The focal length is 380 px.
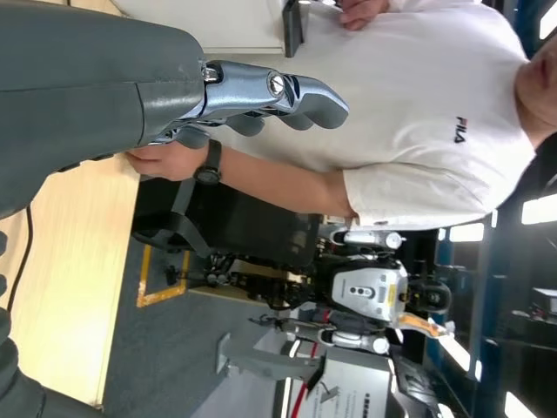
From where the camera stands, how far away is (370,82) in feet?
1.990

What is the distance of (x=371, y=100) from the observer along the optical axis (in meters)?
0.606

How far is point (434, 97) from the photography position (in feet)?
1.961

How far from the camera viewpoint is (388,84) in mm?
604

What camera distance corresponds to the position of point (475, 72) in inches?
23.80

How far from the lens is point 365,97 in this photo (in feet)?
1.990

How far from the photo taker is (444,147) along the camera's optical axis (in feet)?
1.915

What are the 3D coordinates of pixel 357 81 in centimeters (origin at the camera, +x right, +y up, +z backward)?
(12.5, 20.3, -60.9)

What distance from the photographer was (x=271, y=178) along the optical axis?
2.056 feet

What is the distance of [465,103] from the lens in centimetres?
59.6
